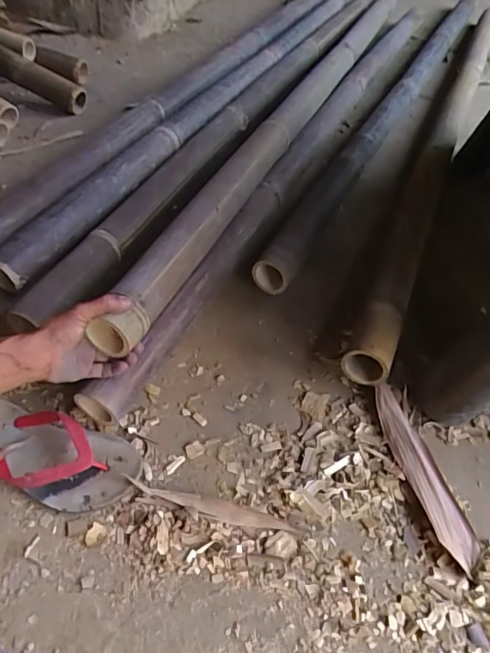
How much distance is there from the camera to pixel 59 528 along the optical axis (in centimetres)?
51.1

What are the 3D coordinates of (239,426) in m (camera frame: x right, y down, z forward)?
(-0.007, 0.128, 0.600)

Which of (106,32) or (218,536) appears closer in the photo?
(218,536)

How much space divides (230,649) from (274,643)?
4.3 centimetres

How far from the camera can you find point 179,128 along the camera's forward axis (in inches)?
36.00

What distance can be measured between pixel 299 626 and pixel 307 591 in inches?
1.27

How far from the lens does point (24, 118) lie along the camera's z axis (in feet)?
3.494

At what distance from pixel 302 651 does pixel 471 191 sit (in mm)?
833

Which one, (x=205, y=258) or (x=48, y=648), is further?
(x=205, y=258)

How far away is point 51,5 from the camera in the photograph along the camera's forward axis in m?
1.566

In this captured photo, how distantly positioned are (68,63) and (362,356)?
3.340 ft

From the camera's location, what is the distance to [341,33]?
1066 mm

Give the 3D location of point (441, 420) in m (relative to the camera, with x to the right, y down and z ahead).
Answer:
(0.248, 0.119, 0.597)

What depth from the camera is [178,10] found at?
53.33 inches

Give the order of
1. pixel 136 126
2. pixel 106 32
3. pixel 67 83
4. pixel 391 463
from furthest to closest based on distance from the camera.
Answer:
pixel 106 32
pixel 67 83
pixel 136 126
pixel 391 463

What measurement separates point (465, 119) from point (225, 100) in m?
0.489

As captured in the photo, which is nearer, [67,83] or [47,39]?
[67,83]

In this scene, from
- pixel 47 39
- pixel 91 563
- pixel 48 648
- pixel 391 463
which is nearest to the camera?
pixel 48 648

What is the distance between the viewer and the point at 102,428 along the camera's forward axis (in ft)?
1.901

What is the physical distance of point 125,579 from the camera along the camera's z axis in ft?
1.602

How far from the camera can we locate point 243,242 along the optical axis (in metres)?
0.749

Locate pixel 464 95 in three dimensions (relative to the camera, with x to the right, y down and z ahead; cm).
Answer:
(46.3, -48.7, 102.1)

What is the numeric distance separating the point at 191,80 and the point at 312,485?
34.09 inches
